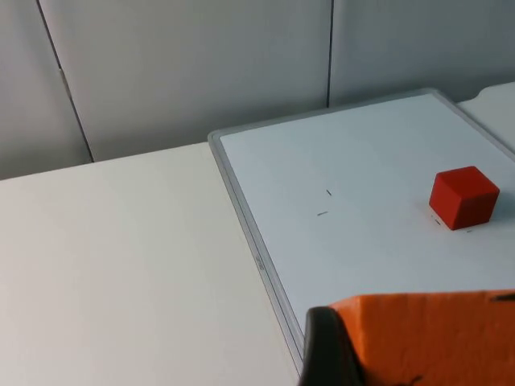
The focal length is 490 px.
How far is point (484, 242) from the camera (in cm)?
56.4
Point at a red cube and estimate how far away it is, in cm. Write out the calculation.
Position in the image: (463, 196)
Endpoints: (430, 204), (499, 190)
Span in pixels = √((499 - 430)² + (204 - 190)²) = 70 px
Actual span ≈ 7.8 cm
Depth = focal length · actual span / span in pixels = 490 · 7.8 / 70 = 54.6 cm
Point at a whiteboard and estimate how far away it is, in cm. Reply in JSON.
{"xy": [330, 188], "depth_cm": 65.1}
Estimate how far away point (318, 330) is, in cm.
10.0
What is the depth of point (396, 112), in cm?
78.5
